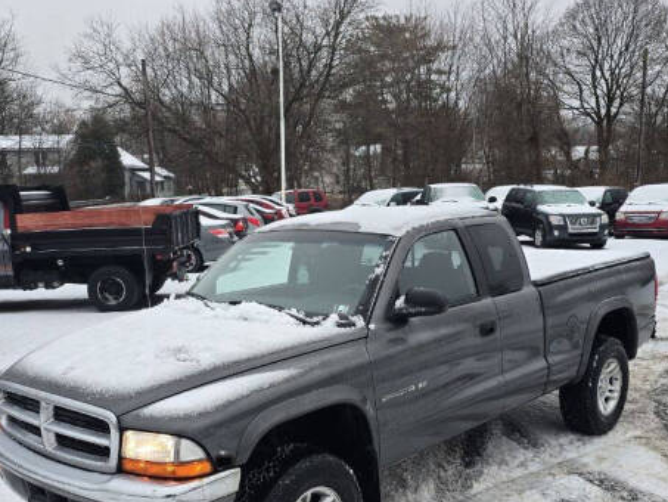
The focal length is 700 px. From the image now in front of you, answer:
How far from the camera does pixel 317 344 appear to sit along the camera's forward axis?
3234 millimetres

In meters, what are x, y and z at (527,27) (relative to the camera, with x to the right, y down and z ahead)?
(11.15, -12.84, 42.46)

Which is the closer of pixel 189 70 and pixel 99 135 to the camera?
pixel 189 70

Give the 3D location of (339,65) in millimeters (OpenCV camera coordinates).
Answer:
(303, -10618, 41751)

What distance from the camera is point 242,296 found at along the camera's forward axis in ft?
13.5

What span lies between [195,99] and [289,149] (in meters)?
6.23

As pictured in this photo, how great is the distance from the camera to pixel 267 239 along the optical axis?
4446 millimetres

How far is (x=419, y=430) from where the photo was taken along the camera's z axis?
3.68 metres

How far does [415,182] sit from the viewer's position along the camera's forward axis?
147 ft

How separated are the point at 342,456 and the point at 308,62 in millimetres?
39952

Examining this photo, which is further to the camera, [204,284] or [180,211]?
[180,211]

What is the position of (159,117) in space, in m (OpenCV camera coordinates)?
(-10.07, -7.64, 41.00)

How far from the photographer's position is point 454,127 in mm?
43663

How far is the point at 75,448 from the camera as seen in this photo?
9.69 ft

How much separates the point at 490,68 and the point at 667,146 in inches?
560

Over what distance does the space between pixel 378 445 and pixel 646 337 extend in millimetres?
3499

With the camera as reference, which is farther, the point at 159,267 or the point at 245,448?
the point at 159,267

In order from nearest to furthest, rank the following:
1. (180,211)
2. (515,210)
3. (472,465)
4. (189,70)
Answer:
(472,465) → (180,211) → (515,210) → (189,70)

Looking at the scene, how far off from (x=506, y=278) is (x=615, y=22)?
48.7 metres

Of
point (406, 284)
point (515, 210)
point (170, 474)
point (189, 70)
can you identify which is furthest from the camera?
point (189, 70)

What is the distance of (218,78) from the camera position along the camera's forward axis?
4183 cm

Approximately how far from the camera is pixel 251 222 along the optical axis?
19357 mm

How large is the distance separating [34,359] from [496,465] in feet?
10.1
